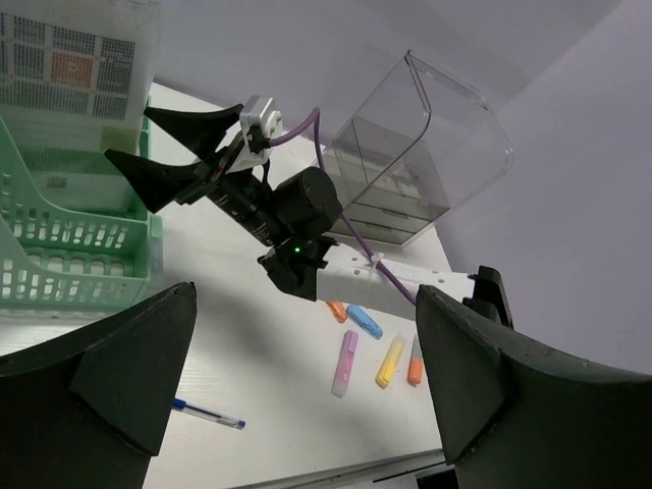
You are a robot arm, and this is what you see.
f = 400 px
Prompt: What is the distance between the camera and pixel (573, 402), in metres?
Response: I'd say 0.056 metres.

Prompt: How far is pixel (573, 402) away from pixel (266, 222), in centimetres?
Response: They're about 42.6 centimetres apart.

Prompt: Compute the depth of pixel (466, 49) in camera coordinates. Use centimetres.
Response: The depth is 85.3 centimetres.

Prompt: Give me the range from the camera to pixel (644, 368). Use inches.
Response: Depth: 28.4 inches.

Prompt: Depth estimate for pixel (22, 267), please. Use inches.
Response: 15.5 inches from the camera.

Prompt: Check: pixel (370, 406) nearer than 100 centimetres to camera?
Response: Yes

